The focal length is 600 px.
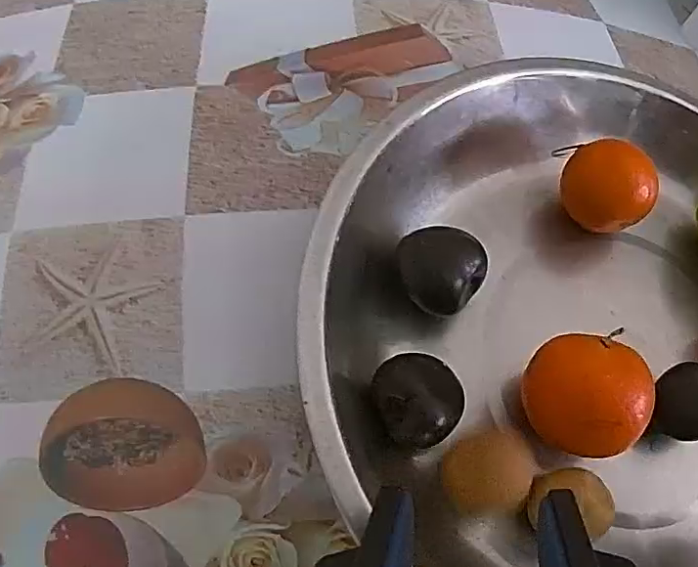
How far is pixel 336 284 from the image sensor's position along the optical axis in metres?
0.166

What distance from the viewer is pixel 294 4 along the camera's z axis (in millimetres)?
254

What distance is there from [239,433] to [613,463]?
121 mm

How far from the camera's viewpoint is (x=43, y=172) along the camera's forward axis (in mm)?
205

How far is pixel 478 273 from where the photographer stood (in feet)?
0.601

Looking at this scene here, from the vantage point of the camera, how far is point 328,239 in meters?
0.166

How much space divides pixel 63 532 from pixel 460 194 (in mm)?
173

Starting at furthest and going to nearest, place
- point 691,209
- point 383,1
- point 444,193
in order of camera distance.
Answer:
point 383,1
point 691,209
point 444,193

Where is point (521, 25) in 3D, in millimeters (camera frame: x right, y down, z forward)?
(79, -128, 267)

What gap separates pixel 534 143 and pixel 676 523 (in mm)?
151

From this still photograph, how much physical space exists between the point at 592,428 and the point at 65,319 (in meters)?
0.165

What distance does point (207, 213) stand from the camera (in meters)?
0.203

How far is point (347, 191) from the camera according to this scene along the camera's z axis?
0.174m

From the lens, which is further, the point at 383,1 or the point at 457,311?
the point at 383,1

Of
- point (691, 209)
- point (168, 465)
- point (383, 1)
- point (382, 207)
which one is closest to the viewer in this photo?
point (168, 465)

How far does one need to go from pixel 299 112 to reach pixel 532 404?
0.139 m

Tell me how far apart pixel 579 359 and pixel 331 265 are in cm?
7.4

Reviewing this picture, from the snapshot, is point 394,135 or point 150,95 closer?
point 394,135

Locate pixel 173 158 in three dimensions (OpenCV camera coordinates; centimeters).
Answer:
(-6.5, -4.6, 21.2)

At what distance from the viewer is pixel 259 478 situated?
0.167 meters

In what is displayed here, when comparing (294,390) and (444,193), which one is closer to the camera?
(294,390)

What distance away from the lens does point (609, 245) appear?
0.216 m

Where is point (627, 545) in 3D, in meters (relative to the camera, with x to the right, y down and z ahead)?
(0.088, 0.084, 0.165)
